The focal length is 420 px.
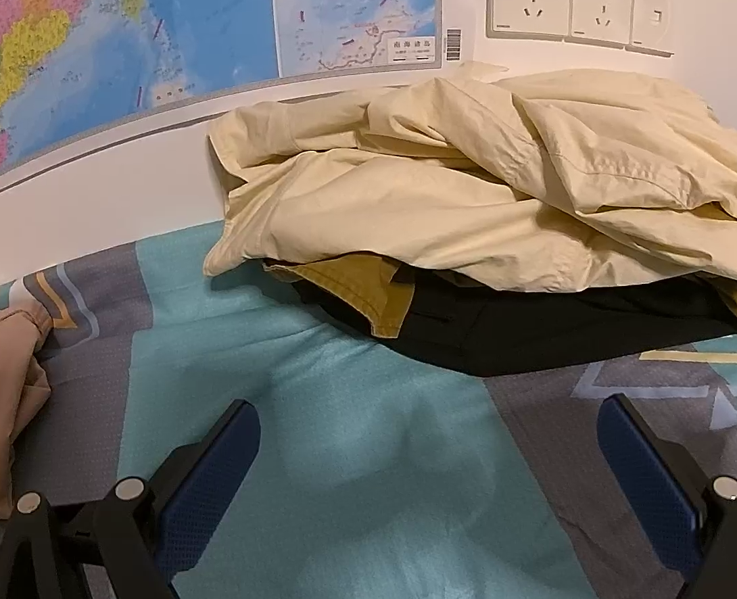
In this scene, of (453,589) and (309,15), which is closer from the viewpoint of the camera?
(453,589)

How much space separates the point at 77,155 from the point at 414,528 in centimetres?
37.9

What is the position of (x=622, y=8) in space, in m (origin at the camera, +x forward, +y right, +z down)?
(0.283, 0.243, -0.292)

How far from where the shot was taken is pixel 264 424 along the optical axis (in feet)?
0.818

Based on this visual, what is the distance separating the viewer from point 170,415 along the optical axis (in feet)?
0.845

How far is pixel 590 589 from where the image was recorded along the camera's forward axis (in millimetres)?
148

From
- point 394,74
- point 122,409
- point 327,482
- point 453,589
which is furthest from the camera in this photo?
point 394,74

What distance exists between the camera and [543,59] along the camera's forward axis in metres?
0.321

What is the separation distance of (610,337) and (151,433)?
32.4cm

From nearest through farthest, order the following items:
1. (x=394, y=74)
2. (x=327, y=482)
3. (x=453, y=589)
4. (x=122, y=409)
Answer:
1. (x=453, y=589)
2. (x=327, y=482)
3. (x=122, y=409)
4. (x=394, y=74)

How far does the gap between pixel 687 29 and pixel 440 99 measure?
0.374 m

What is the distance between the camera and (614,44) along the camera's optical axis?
313 mm

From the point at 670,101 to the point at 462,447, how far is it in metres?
0.335

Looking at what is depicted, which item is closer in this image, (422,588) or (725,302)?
(422,588)

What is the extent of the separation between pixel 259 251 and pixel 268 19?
0.592 feet

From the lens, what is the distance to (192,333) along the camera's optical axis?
0.316 meters

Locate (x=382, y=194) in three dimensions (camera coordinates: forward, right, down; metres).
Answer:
(0.252, 0.008, -0.065)

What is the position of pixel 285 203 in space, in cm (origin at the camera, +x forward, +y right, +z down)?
(25.5, -5.3, -5.9)

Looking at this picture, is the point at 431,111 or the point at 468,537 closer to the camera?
the point at 468,537

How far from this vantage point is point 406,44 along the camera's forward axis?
0.974 ft

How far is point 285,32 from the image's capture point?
27.1cm

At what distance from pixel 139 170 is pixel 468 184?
0.904 feet

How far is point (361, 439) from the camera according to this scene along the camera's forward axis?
0.237 m
